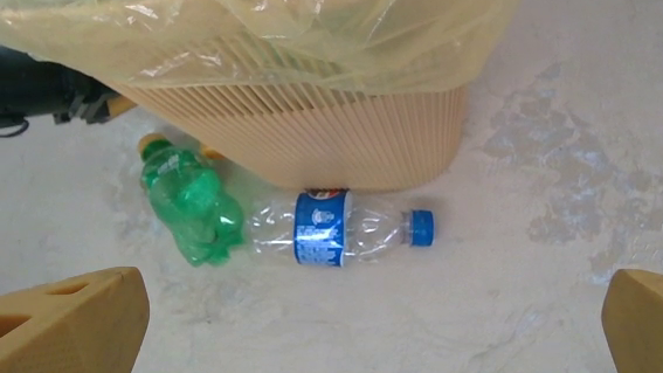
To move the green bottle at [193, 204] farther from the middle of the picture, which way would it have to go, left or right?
left
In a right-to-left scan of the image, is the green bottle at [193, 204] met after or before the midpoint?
after
